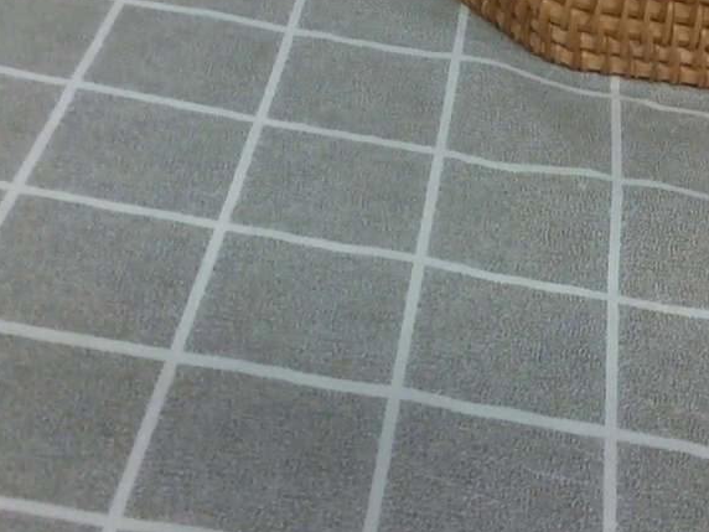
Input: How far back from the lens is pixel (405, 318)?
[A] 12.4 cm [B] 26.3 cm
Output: [B]
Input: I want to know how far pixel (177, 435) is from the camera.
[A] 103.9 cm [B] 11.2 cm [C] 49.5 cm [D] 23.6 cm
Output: [D]
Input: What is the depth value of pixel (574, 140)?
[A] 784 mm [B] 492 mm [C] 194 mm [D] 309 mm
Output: [D]
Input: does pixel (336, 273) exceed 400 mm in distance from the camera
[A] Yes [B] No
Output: [B]
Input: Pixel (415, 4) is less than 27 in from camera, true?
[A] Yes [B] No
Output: [A]
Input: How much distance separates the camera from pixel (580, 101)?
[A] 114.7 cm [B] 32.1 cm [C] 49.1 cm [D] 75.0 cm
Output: [B]
